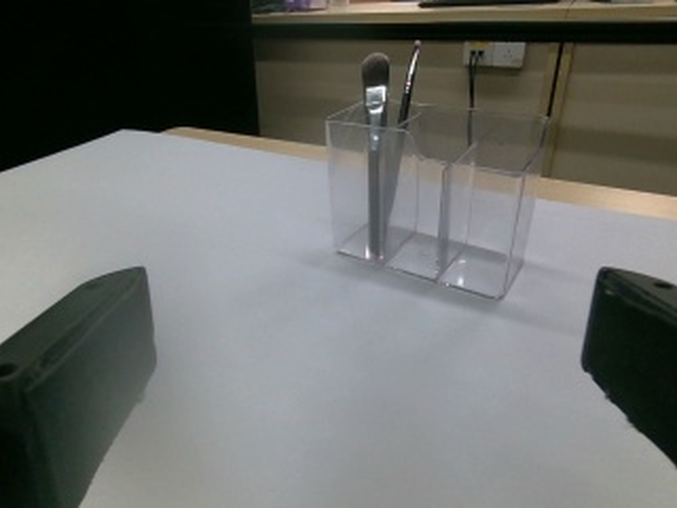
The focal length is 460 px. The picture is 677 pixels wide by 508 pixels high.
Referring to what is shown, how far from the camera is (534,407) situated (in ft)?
0.710

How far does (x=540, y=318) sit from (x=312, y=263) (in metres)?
0.155

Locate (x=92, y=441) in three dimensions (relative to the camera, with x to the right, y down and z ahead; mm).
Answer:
(-37, 28, 68)

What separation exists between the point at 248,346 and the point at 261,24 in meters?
1.250

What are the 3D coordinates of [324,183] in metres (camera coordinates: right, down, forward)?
(-0.014, -0.071, 0.461)

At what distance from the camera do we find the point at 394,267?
1.053 ft

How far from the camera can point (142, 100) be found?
4.250 feet

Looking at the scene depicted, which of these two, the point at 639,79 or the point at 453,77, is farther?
the point at 453,77

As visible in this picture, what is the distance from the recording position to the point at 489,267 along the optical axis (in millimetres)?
279

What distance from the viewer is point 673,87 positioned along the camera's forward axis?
1.192 meters

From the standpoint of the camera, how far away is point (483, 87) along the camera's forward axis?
140.7 centimetres

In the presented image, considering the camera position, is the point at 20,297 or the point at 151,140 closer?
the point at 20,297

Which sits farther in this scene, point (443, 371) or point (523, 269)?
point (523, 269)

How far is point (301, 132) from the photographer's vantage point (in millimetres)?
1818

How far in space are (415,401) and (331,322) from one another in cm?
7.4

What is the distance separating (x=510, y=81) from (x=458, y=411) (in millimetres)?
1366

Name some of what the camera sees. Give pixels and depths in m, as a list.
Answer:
- holder (438, 200): 0.275 m

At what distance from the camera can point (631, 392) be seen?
0.080 meters
